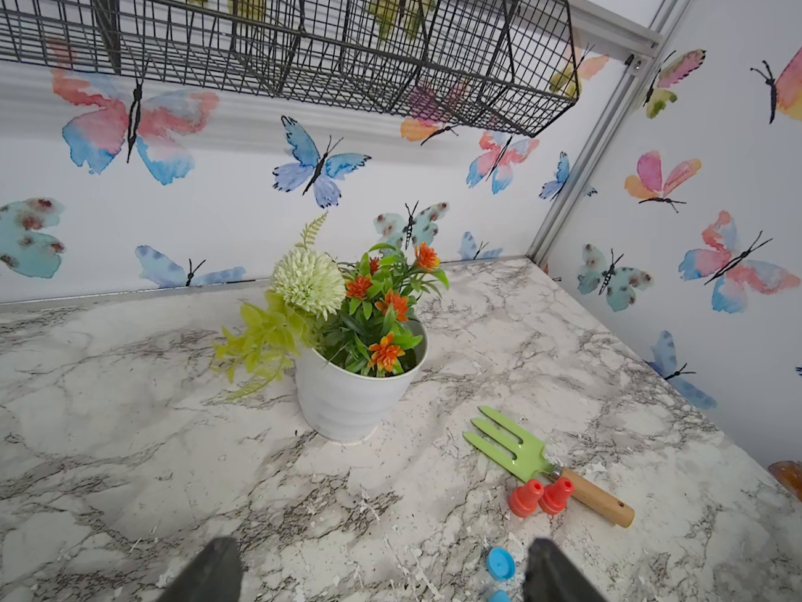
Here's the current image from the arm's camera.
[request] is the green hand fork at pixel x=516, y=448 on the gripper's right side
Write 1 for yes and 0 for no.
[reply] 1
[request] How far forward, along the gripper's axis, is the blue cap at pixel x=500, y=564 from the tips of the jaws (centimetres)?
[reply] 18.6 centimetres.
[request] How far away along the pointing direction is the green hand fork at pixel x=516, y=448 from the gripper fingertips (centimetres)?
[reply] 31.0 centimetres.
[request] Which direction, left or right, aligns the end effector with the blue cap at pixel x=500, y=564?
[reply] Right.
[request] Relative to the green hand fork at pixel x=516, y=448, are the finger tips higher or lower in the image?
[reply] Lower.
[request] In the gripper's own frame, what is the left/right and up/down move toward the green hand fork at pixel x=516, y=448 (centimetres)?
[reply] Right: 16.5 centimetres, down: 26.1 centimetres.
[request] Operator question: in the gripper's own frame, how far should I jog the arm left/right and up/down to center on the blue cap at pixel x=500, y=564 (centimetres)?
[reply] Right: 11.5 centimetres, down: 27.7 centimetres.
